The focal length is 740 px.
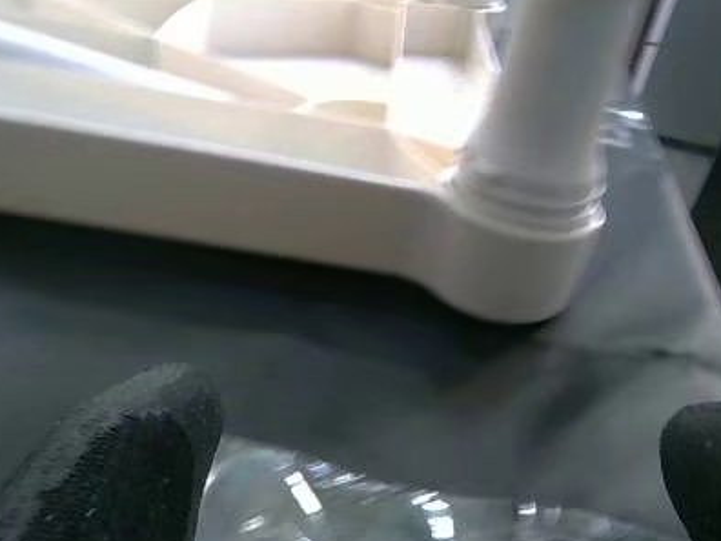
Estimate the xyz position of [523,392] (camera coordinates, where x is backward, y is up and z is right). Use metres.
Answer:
(-0.272, -0.046, 0.061)

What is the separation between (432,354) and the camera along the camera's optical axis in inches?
11.06

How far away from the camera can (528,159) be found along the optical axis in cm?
25.7

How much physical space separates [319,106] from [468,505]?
0.626 ft

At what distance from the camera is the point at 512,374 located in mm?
278

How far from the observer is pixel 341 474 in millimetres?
223

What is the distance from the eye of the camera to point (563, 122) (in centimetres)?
25.0

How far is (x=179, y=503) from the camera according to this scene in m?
0.085

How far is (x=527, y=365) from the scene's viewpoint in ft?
0.934

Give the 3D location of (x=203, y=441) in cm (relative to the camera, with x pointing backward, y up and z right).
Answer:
(-9.4, -2.2, -2.0)

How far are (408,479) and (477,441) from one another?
0.033 meters

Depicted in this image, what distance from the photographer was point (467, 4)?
1.686ft

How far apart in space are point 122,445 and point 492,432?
19.3 cm

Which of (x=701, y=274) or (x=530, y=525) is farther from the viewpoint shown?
(x=701, y=274)

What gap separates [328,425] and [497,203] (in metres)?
0.099

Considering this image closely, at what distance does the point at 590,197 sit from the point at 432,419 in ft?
0.331

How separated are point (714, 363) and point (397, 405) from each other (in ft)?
0.462

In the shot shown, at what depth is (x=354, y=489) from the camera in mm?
220

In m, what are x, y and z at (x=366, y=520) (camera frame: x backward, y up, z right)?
(-0.210, -0.072, 0.002)
